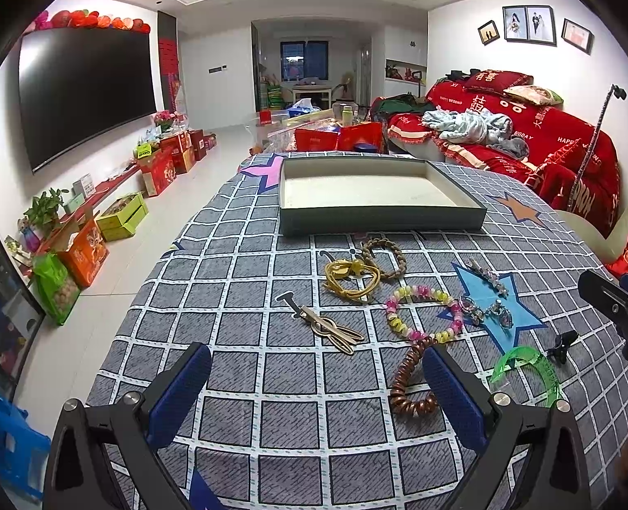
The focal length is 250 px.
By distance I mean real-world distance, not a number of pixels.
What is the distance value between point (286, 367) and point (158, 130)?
3.097 meters

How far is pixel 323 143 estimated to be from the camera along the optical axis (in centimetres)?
83.9

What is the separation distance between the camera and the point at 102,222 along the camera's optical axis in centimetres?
131.0

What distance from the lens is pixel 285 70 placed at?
14.349 ft

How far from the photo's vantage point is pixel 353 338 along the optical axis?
196 mm

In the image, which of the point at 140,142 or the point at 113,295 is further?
the point at 140,142

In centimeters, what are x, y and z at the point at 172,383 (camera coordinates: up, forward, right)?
(-4.5, 7.1, -5.1)

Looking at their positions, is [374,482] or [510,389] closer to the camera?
[374,482]

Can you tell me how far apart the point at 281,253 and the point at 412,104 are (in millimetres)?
2796

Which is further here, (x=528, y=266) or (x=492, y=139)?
(x=492, y=139)

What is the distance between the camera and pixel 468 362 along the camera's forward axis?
16.9 cm

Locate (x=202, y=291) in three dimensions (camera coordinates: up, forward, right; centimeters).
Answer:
(-3.6, 24.1, -11.5)

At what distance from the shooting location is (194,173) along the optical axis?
7.635 feet

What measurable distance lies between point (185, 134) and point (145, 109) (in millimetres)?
574

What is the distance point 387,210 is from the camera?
0.984 ft

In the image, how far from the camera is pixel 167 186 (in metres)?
2.114

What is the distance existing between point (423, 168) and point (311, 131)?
50.6 cm

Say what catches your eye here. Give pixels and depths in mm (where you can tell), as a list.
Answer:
- pastel bead bracelet (423, 315)
- empty dark-walled tray (378, 221): 309 mm
- braided bracelet (385, 258)
- yellow cord bracelet (352, 276)
- brown coil (411, 380): 163 mm
- television (84, 94)
